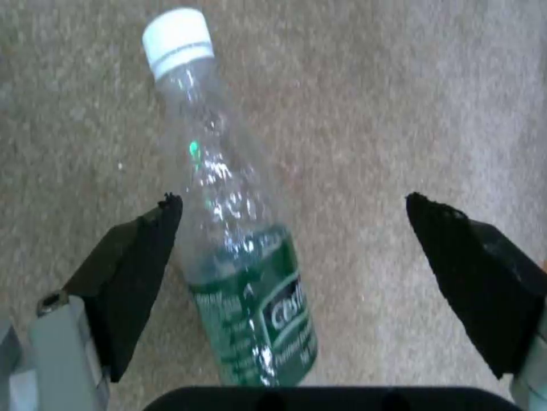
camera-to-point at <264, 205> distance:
150 millimetres
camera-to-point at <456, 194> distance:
313 millimetres
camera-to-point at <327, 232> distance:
226 millimetres
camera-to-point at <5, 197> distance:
134 millimetres
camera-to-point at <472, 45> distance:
311 millimetres
